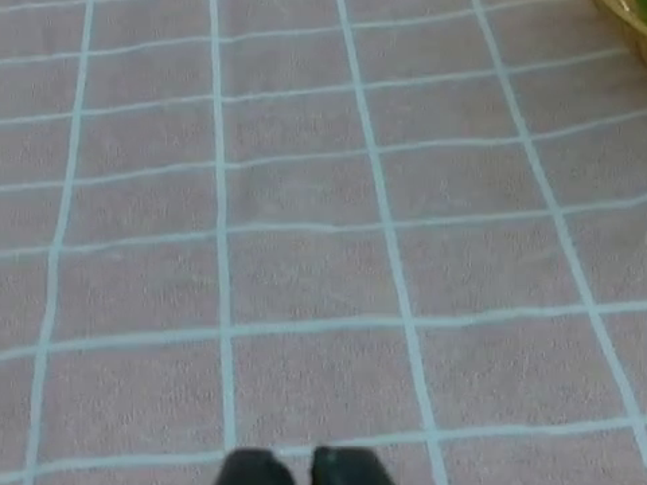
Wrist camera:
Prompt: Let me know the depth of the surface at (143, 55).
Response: 42.7 centimetres

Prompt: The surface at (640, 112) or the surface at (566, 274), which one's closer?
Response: the surface at (566, 274)

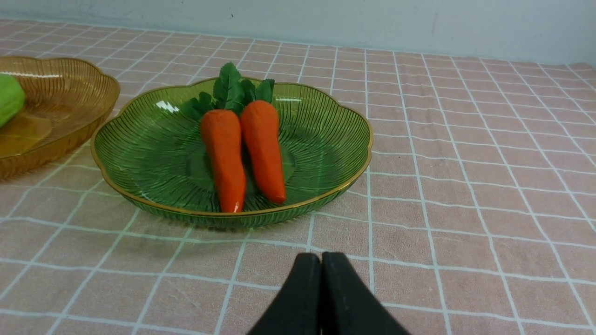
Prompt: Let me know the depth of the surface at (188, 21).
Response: 75.3 centimetres

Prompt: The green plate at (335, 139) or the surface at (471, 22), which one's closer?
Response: the green plate at (335, 139)

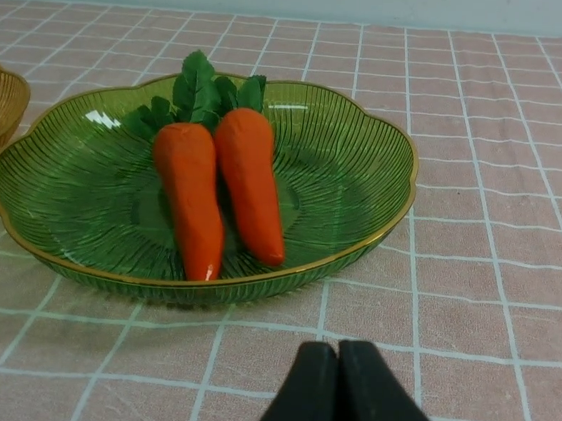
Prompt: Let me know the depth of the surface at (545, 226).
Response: 40.8 centimetres

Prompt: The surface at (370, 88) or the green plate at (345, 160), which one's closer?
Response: the green plate at (345, 160)

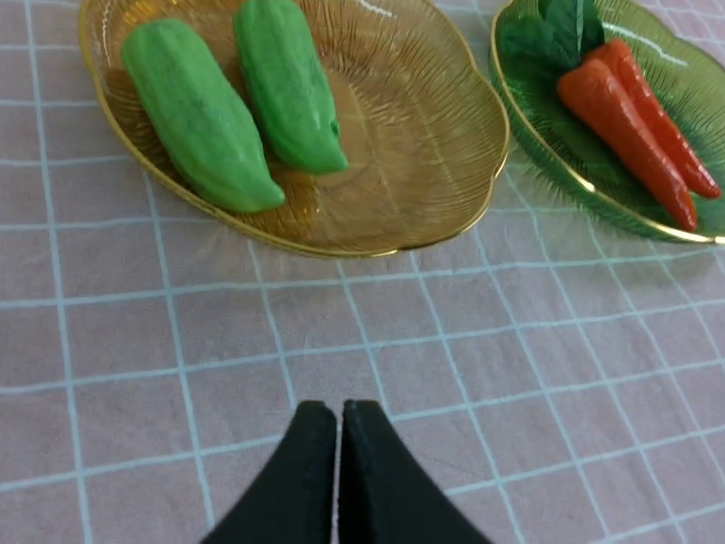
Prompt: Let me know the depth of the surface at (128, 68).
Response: 35.6 centimetres

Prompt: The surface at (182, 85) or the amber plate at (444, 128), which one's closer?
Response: the surface at (182, 85)

